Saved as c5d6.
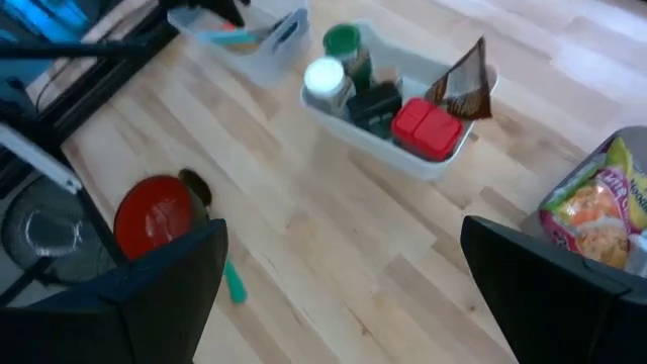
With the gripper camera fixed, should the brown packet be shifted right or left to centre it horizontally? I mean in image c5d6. left
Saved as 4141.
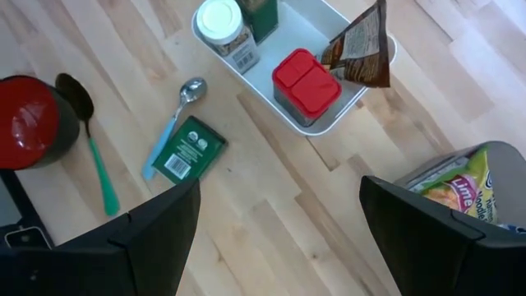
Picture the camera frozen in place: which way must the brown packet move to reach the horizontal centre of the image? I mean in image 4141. left
